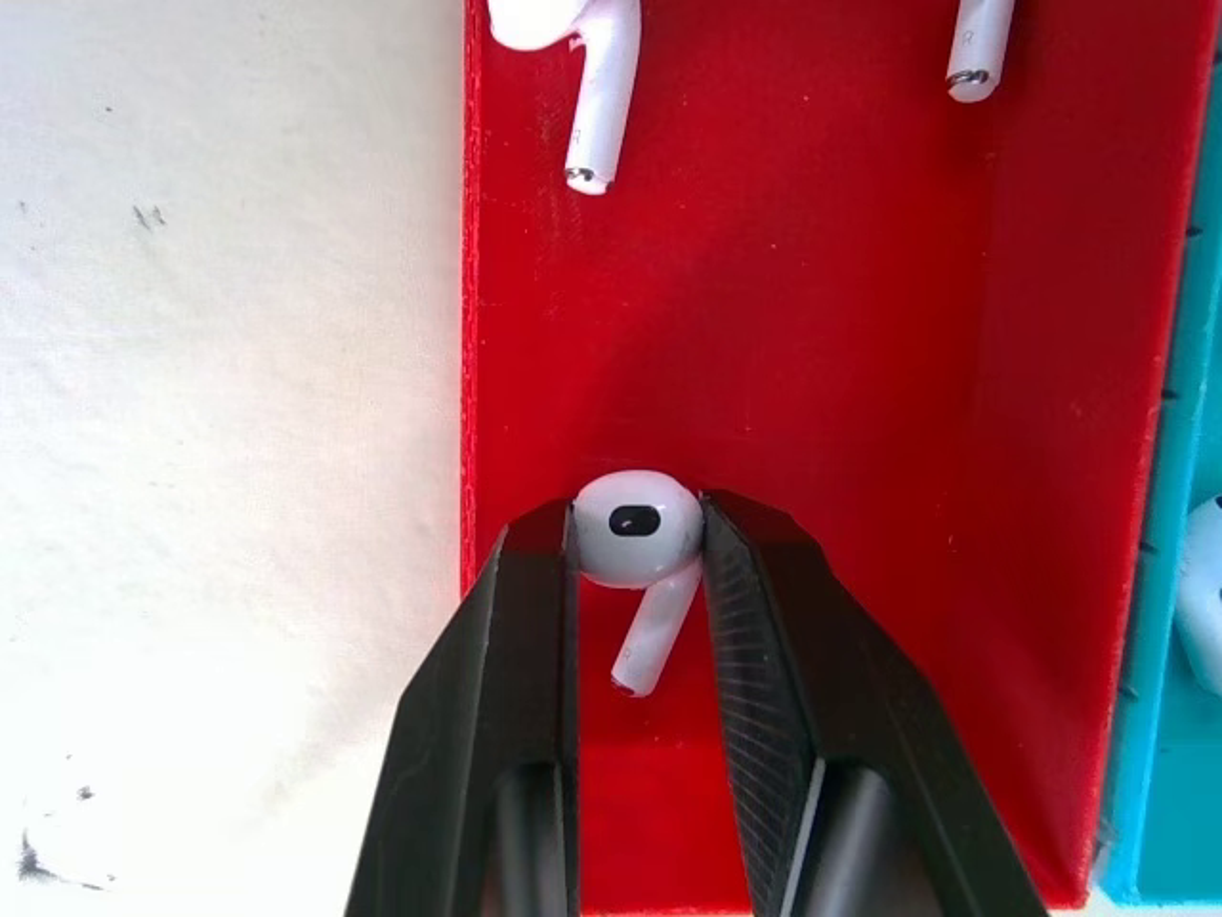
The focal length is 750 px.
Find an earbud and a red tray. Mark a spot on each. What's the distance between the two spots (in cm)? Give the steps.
Earbud: at (634, 535), depth ≈ 9.4 cm
Red tray: at (802, 383), depth ≈ 11.2 cm
Difference across the image ≈ 3.3 cm
Depth difference = 11.2 - 9.4 = 1.8 cm
Straight-line distance = √(difference across the image² + depth difference²) = √(3.3² + 1.8²) = 3.8 cm
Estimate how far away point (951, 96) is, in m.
0.104
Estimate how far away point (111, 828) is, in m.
0.121
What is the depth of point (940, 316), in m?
0.111
